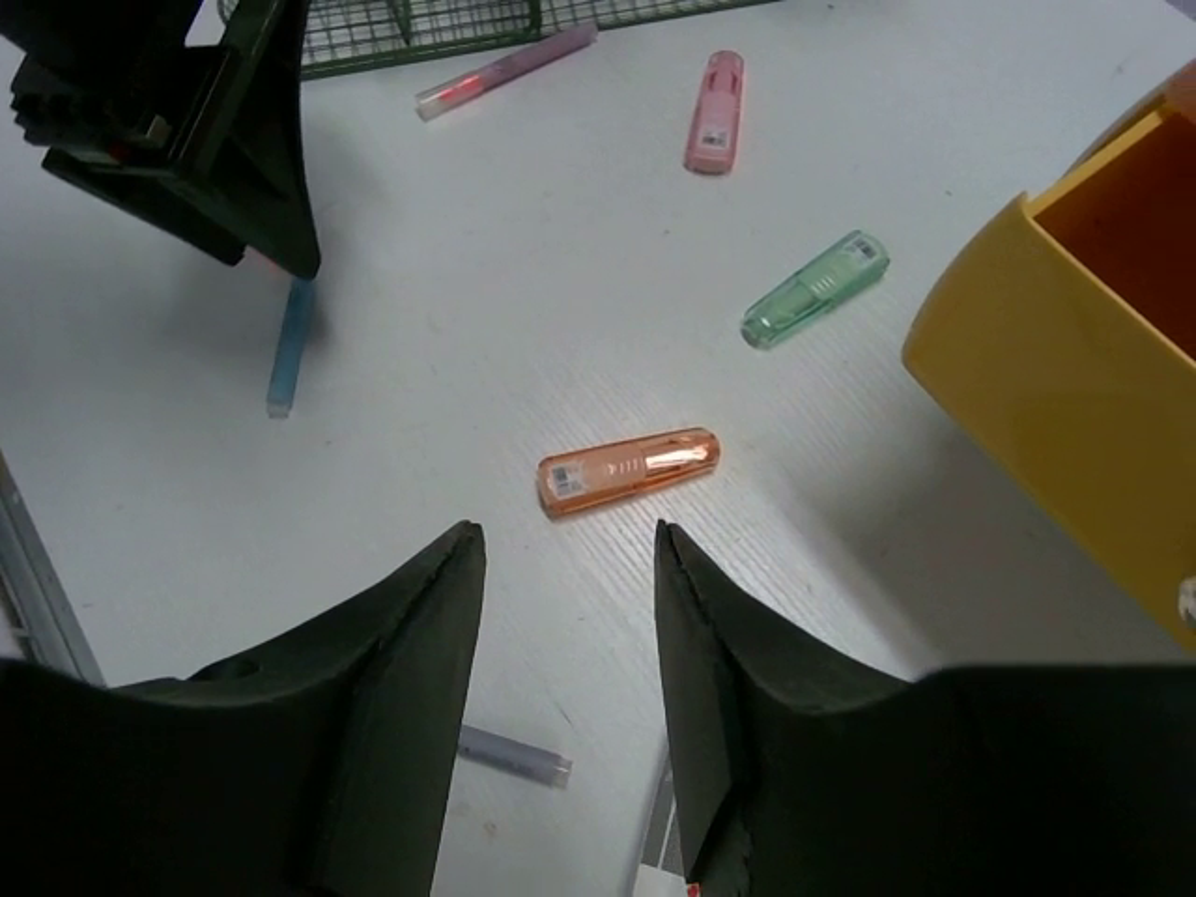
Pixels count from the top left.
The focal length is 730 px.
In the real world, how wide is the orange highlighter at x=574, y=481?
The span of the orange highlighter at x=574, y=481 from edge to edge is 0.025 m.
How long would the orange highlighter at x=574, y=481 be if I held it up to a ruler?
The overall length of the orange highlighter at x=574, y=481 works out to 0.085 m.
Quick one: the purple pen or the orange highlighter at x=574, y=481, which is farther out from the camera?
In terms of distance to the camera, between the orange highlighter at x=574, y=481 and the purple pen the larger belongs to the purple pen.
